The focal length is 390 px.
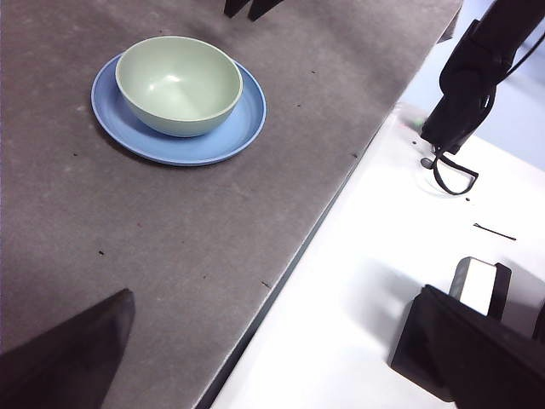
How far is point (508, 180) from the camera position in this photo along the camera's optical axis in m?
0.544

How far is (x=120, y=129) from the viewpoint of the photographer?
0.437 meters

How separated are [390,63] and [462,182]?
24.5cm

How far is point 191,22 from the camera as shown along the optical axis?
0.587 m

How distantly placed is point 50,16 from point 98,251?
370mm

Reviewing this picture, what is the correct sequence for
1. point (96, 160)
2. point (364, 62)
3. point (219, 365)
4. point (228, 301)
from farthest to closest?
point (364, 62) > point (96, 160) > point (228, 301) > point (219, 365)

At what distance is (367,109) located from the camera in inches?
22.26

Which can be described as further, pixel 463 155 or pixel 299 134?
pixel 463 155

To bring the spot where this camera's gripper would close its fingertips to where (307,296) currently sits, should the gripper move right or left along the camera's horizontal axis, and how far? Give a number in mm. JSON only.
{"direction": "right", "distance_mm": 28}

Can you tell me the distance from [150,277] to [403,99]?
46.2 cm

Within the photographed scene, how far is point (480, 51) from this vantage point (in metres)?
0.431

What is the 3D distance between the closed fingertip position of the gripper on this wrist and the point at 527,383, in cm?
6.8

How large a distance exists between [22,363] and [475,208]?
0.522 metres

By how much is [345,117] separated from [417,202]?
157mm

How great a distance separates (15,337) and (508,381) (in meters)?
0.355

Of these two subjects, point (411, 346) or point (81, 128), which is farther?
point (81, 128)

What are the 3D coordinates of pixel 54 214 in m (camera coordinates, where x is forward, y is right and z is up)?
(0.375, -0.216, -0.009)

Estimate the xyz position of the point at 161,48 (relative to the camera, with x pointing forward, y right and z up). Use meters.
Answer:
(0.460, -0.139, 0.186)

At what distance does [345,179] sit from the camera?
1.588 feet

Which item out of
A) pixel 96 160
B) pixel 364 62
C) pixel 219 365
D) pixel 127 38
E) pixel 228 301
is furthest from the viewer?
pixel 364 62

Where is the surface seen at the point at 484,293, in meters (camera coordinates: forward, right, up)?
(0.383, 0.202, -0.087)

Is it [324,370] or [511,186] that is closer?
[324,370]

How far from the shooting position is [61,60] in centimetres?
48.7

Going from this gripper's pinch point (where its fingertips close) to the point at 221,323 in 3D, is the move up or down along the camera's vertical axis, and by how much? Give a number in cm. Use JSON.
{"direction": "down", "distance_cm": 7.8}

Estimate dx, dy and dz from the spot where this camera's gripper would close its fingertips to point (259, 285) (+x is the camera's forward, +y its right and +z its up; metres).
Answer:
(0.258, -0.020, -0.049)

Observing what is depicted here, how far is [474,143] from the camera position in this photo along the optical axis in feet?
1.878

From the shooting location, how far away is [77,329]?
9.5 centimetres
